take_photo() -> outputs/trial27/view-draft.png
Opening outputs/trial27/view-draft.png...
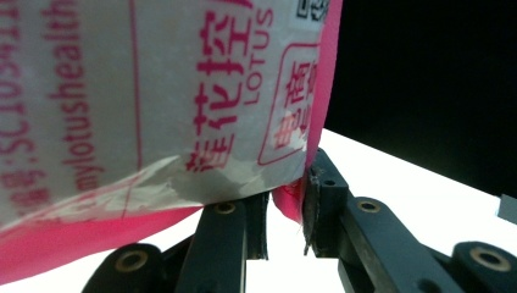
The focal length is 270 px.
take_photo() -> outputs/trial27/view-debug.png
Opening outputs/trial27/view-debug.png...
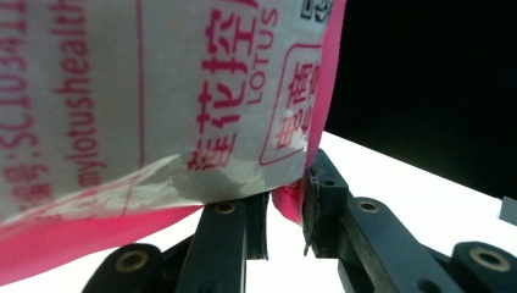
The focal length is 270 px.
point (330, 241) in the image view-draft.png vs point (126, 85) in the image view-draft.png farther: point (330, 241) in the image view-draft.png
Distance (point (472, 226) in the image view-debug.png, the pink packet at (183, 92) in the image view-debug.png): 11.0 inches
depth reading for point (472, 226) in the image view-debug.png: 8.9 inches
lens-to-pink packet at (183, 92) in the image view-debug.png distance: 1.9 inches
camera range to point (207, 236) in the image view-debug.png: 2.4 inches
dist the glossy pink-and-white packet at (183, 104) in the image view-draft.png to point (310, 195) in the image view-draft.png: 1.9 inches
